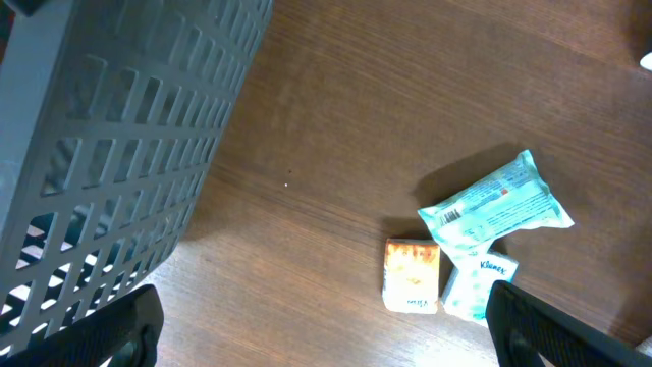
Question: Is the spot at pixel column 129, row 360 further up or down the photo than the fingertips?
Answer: down

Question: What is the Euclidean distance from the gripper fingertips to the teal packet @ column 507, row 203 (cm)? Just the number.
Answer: 28.6

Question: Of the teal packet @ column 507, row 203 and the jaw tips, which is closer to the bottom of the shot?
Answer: the jaw tips

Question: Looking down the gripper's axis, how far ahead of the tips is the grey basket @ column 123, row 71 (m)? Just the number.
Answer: 0.100

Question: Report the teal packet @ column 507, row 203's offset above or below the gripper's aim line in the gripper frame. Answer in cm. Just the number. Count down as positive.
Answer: 8.5

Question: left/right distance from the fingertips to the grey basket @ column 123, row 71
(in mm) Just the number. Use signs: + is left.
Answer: 101

